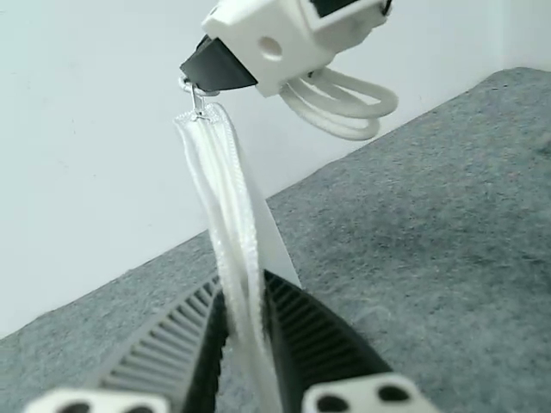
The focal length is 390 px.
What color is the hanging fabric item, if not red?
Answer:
White
How much more depth does point (393,196) have than the point at (228,216)? Reply in plain English.
Answer:
Something like 33.2 centimeters.
Could you tell me how far apart point (393,196) and point (514,124) really are? Reply in plain English.
Answer:
18.8 centimeters or so.
Estimate how far point (259,368) lies from the point at (228,216) in the physical scene. Reply in plain English.
Answer:
Roughly 4.9 centimeters in a straight line.
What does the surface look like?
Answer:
Gray, felt-like fabric
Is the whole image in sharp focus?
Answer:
No, the bottom foreground is blurry
